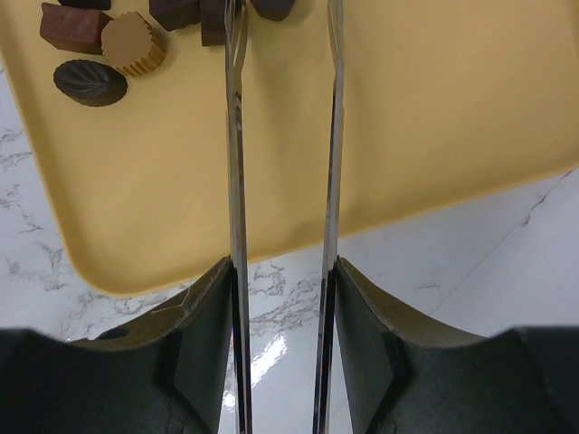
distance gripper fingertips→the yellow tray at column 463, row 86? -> around 14.2cm
